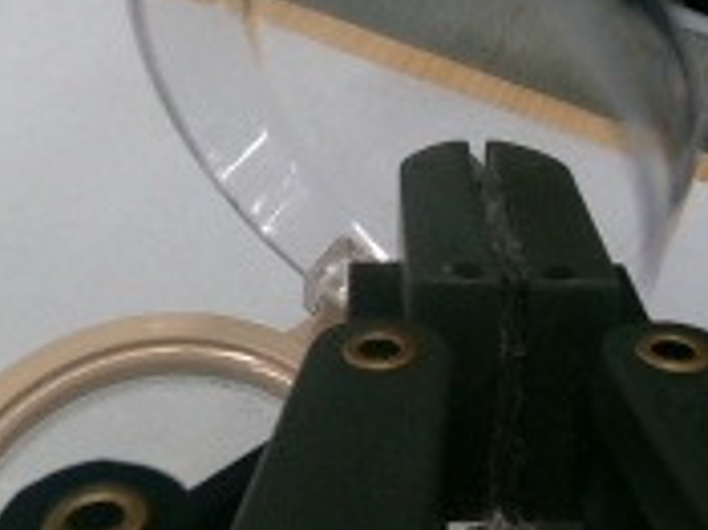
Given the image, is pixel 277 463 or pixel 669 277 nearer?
pixel 277 463

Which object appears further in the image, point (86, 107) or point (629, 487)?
point (86, 107)

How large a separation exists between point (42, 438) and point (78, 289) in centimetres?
12.7

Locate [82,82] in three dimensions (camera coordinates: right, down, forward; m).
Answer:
(-0.098, -0.066, 0.323)

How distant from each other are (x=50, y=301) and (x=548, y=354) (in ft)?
0.697

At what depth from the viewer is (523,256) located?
9.0 centimetres

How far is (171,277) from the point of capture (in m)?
0.277

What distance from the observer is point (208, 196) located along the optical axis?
0.297m

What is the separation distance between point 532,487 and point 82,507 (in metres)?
0.045

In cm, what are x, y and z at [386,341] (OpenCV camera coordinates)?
(0.3, 0.7, 8.1)

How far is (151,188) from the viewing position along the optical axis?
0.972 feet

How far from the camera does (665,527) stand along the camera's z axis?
0.209ft

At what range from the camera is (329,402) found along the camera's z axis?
2.83 inches

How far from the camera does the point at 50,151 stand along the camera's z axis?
0.989 ft

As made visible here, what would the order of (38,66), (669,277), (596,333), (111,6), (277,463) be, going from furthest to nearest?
(111,6)
(38,66)
(669,277)
(596,333)
(277,463)

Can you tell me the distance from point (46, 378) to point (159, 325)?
0.067ft

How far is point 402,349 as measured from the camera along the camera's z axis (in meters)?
0.080

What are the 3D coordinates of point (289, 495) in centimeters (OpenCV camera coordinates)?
(-0.4, 1.6, 6.2)

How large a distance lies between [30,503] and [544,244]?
0.180 feet

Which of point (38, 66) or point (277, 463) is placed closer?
point (277, 463)

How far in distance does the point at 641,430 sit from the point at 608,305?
2.0cm

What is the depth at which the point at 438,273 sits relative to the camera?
3.43 inches

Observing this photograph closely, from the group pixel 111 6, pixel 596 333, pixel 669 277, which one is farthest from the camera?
pixel 111 6
